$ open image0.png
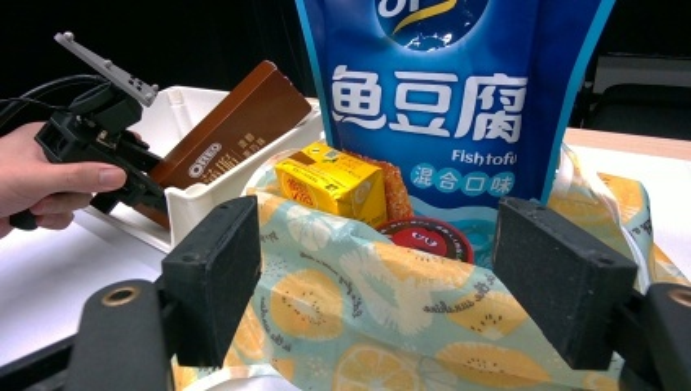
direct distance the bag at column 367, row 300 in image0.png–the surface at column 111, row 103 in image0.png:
26 cm
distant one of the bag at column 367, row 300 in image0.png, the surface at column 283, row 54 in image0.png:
the surface at column 283, row 54 in image0.png
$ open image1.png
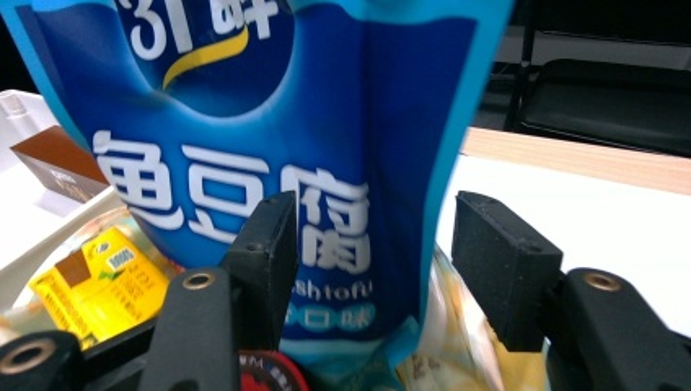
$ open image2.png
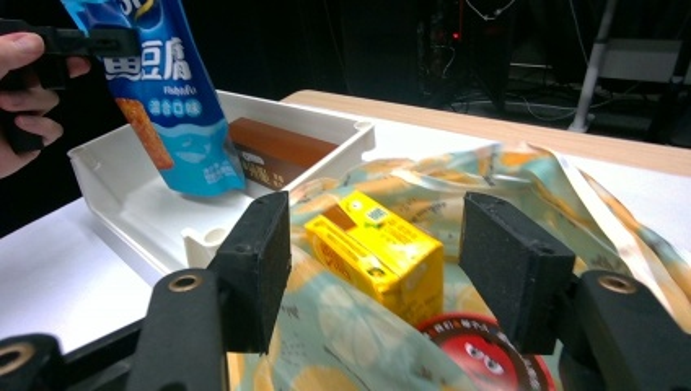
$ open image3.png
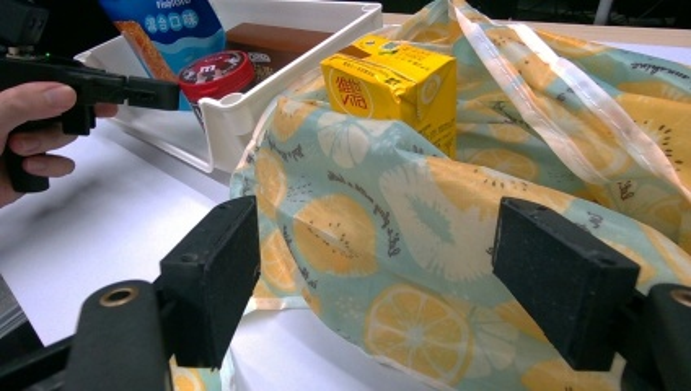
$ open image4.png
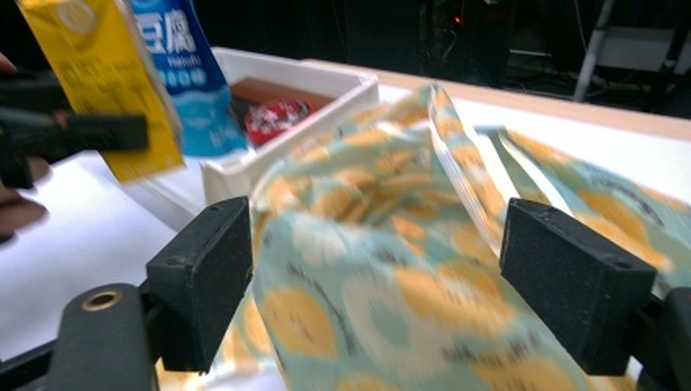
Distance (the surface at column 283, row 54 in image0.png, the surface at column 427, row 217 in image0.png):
154 cm
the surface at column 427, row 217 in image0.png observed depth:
23 cm
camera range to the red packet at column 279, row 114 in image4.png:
32 cm
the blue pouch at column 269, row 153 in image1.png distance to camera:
12 cm
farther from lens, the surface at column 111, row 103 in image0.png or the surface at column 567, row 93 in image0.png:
the surface at column 111, row 103 in image0.png
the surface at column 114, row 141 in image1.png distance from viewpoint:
14 cm
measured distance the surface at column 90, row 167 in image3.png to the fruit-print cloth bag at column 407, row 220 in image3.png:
38 cm
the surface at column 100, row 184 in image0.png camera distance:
29 cm
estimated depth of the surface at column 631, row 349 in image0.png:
6 cm
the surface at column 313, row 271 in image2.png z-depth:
17 cm
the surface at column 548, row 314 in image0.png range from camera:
8 cm
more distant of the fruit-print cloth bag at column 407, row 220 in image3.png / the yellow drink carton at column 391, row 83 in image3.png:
the yellow drink carton
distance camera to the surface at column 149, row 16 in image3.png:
35 cm
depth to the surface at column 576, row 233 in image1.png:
28 cm
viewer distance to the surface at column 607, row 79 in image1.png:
90 cm
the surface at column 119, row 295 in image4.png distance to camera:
6 cm
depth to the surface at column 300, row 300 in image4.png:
17 cm
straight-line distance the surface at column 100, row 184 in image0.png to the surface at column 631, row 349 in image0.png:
34 cm
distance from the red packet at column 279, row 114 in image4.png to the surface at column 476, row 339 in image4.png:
26 cm
